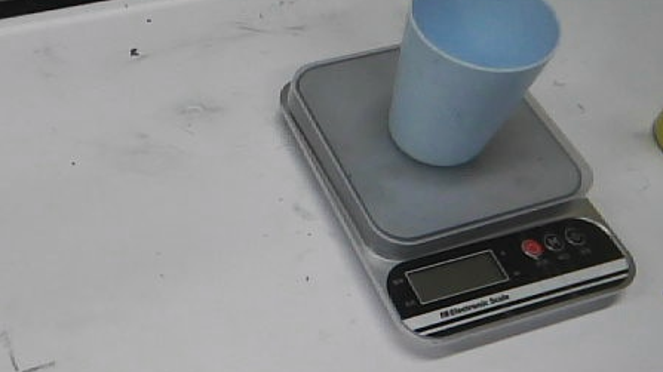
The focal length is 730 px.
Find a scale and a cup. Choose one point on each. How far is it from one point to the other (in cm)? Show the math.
Scale: at (479, 251), depth ≈ 40.6 cm
Cup: at (482, 34), depth ≈ 39.5 cm
Gap in the image plane ≈ 11.6 cm
Depth gap = 40.6 - 39.5 = 1.1 cm
Distance = sqrt(gap in the image plane^2 + depth gap^2) = sqrt(11.6^2 + 1.1^2) = 11.7 cm
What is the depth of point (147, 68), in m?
0.502
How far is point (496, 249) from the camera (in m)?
0.408
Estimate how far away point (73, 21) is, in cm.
52.4
